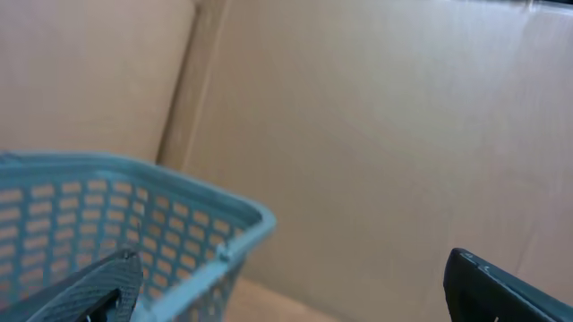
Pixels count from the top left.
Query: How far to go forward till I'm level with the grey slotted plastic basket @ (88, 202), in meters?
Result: about 0.275 meters
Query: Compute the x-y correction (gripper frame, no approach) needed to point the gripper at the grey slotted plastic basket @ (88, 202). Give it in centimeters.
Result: 28.7 centimeters left; 16.3 centimeters down
